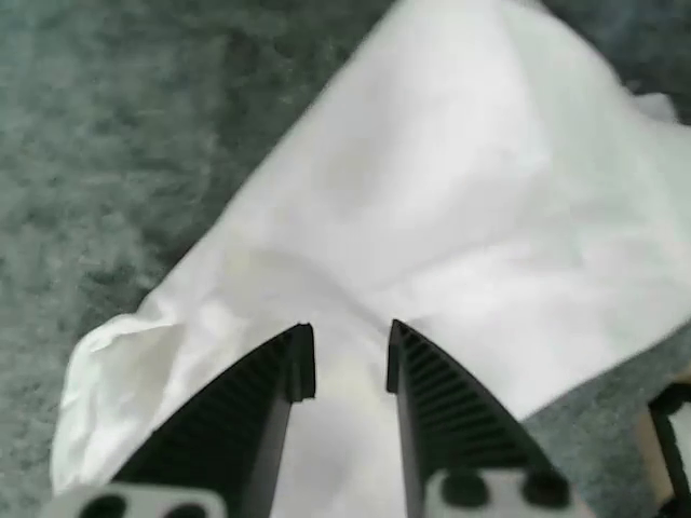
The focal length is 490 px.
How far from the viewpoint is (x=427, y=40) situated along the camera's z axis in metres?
0.137

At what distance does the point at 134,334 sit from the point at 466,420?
0.131 meters

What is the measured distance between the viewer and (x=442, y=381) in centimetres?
10.5

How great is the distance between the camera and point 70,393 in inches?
7.37

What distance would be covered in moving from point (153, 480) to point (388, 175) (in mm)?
107

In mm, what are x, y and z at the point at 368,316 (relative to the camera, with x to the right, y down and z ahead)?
(9, 19, 166)

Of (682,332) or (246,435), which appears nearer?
(246,435)

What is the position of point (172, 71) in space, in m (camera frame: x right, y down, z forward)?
(-0.051, -0.057, 0.147)

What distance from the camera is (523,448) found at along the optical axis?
85 millimetres

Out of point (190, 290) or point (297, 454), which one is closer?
point (190, 290)

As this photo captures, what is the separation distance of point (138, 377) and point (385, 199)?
108mm

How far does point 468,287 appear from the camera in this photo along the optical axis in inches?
6.37

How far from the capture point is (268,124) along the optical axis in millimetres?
152

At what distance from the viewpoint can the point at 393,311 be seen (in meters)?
0.163

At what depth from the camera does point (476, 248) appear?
15.9cm

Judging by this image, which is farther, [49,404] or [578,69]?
[49,404]

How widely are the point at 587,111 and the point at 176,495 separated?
5.42 inches

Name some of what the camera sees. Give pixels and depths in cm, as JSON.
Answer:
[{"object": "white shirt", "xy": [487, 194], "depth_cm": 15.3}]
